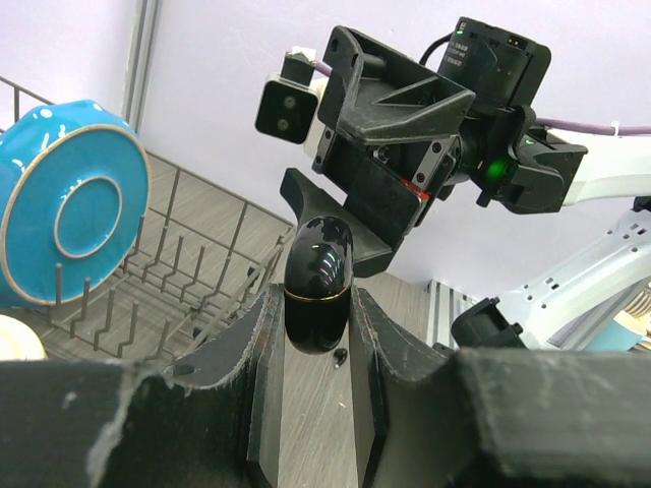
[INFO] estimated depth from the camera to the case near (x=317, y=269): 0.129 m.
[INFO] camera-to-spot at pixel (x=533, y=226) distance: 0.733 m.
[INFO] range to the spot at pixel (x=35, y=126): 0.287 m.
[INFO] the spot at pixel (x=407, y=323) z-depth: 0.660 m.
